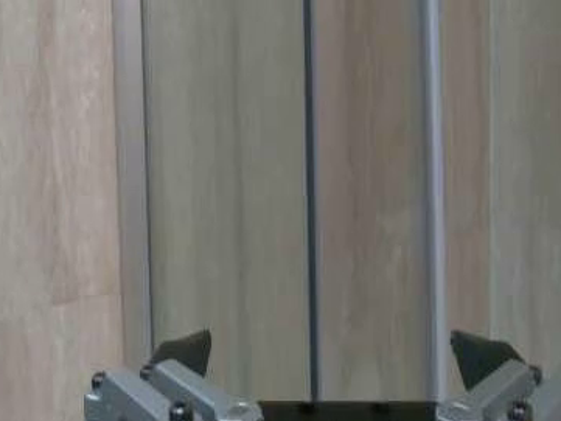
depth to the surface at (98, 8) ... 26.5 inches
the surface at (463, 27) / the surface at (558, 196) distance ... 13.4 inches
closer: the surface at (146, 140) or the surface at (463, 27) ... the surface at (146, 140)
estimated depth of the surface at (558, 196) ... 40.4 inches
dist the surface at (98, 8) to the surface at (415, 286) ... 20.6 inches
